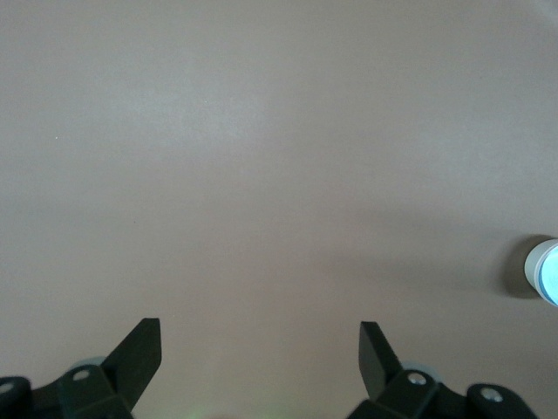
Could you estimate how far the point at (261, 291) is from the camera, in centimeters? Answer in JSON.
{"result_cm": 63.6}
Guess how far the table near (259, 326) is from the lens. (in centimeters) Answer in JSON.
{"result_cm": 64.6}
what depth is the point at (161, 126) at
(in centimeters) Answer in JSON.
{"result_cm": 60.4}
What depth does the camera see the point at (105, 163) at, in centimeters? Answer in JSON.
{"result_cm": 61.9}
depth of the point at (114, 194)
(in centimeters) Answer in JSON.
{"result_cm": 62.6}
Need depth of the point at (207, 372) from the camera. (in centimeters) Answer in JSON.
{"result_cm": 66.5}
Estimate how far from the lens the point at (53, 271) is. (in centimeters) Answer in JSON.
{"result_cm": 65.4}
